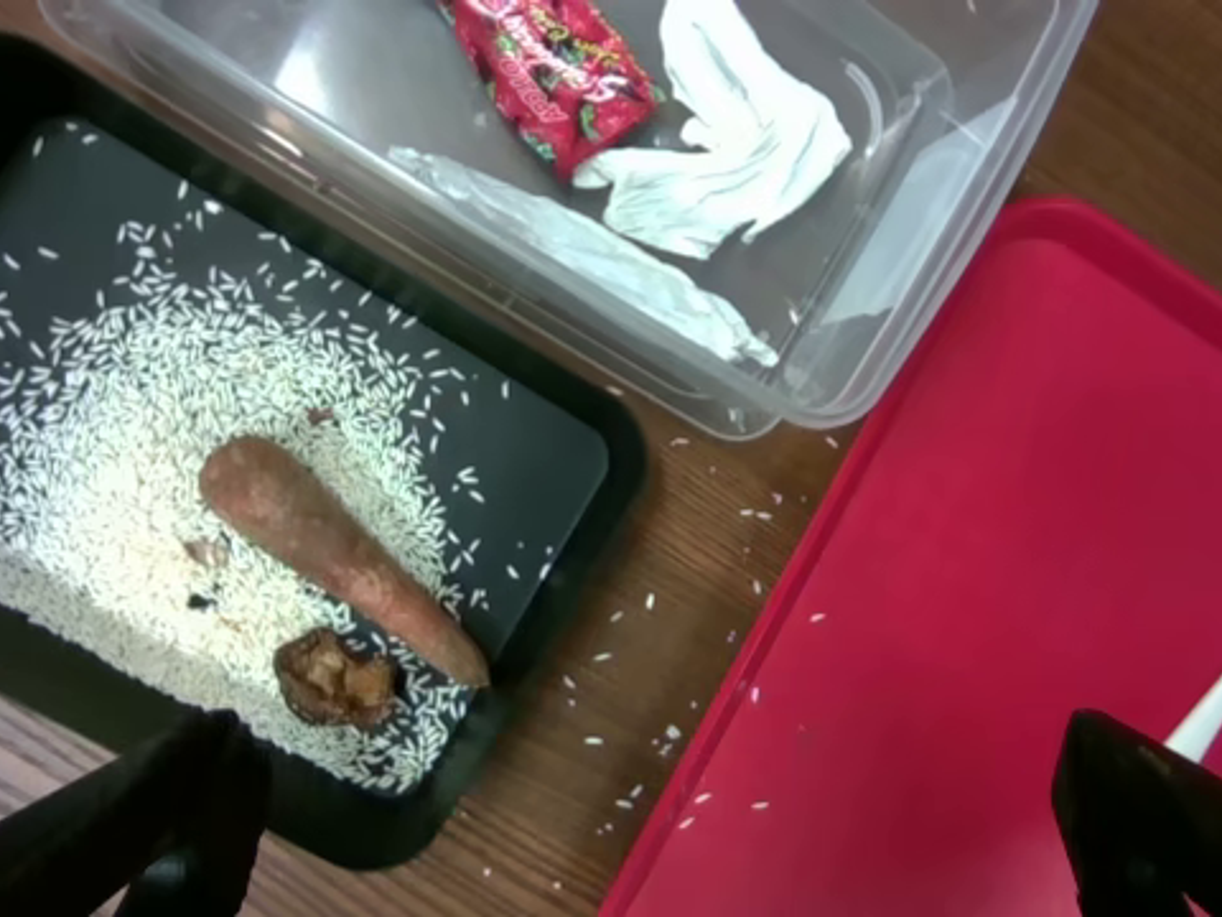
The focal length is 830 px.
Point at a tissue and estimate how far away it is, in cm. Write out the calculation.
Location: (721, 128)
Opposite edges: (606, 224), (776, 63)
Span in the image = √((776 - 606)² + (224 - 63)²) = 234 px
Physical span ≈ 9.1 cm
Depth = focal length · physical span / span in the image = 830 · 9.1 / 234 = 32.3 cm
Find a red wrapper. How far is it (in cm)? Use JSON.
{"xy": [553, 59], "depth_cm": 31.0}
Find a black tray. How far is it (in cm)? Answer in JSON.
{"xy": [546, 472], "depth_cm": 32.6}
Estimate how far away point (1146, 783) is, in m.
0.077
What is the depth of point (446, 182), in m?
0.307
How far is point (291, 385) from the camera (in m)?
0.310
